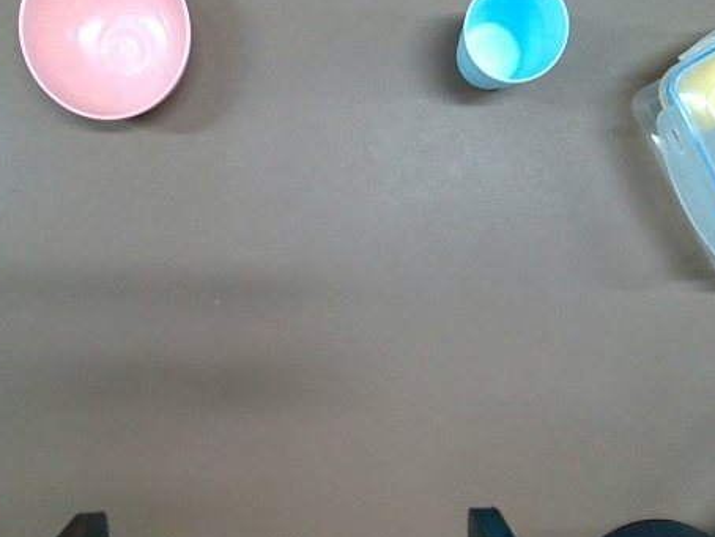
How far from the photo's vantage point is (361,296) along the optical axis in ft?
1.818

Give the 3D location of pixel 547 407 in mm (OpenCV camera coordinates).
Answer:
(177, 130, 571)

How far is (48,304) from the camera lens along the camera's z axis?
0.545 meters

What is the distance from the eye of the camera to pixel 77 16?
1.641 ft

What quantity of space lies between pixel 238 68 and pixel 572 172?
307mm

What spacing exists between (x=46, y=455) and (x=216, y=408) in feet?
0.564

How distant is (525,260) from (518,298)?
35 millimetres

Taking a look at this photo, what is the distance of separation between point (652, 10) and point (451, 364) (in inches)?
13.87

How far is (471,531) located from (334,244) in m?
0.420

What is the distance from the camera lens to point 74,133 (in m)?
0.532

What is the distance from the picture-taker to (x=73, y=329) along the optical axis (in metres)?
0.548

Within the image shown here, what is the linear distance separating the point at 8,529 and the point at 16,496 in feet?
0.119

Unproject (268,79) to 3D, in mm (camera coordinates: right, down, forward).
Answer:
(-78, -164, 533)

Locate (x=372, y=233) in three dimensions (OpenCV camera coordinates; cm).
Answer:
(1.3, -3.0, 54.9)

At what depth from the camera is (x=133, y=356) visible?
1.813ft

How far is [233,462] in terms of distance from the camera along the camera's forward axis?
56.6 cm

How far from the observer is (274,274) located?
549mm

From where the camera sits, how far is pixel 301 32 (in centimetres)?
53.0
